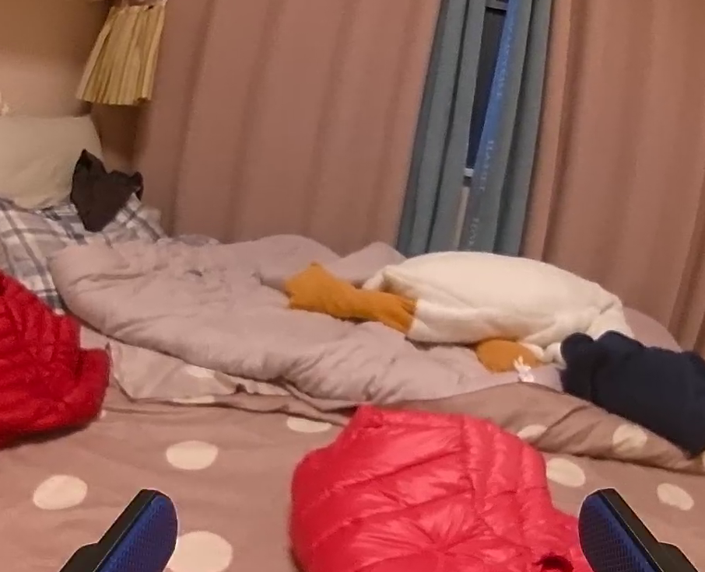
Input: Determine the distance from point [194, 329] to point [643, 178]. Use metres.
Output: Around 1.274 metres.
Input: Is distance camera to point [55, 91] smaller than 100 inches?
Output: Yes.
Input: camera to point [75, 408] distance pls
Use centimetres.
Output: Around 53.0 centimetres.
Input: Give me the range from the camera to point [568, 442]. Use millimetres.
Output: Around 623 millimetres.
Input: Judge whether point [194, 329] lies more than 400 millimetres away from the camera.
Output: Yes.
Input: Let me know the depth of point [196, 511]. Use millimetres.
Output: Around 441 millimetres.
